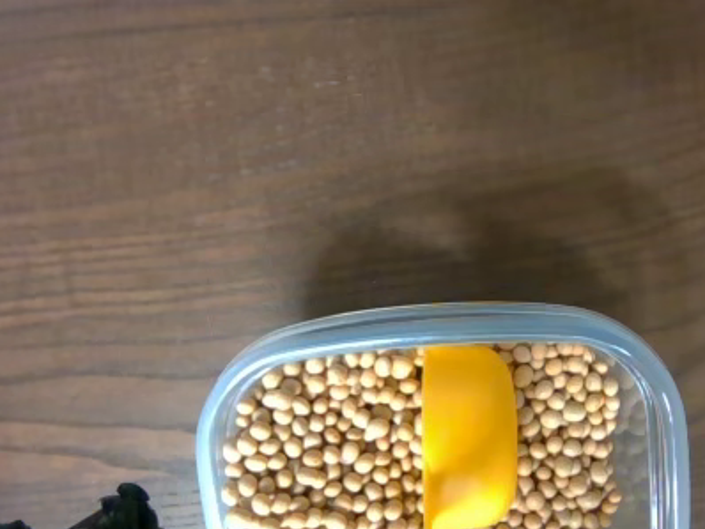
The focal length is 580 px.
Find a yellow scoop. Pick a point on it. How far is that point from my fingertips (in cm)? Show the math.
Where the fingertips would meet: at (425, 526), depth ≈ 9.5 cm
Yellow scoop: at (468, 434), depth ≈ 19.5 cm
Forward = object depth − fingertip depth = 19.5 − 9.5 = 10.0 cm
Right of the fingertips ≈ 1.4 cm
Down from the fingertips ≈ 0.5 cm
Total distance = √(forward² + right² + down²) = √(10.0² + 1.4² + 0.5²) = 10.1 cm
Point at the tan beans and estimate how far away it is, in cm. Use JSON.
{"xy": [344, 462], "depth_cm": 20.1}
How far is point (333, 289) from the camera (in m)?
0.255
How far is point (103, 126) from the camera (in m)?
0.248
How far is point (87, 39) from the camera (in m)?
0.243
